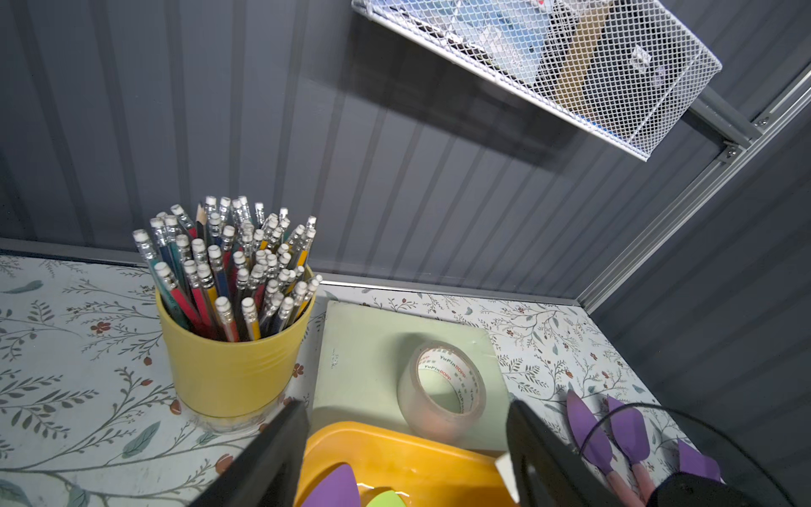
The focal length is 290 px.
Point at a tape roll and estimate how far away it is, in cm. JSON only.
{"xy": [435, 423], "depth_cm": 30.5}
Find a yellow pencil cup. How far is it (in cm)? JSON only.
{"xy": [232, 379], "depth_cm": 22.2}
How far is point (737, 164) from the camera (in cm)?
56.0
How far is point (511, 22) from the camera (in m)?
0.284
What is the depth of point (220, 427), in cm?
27.2
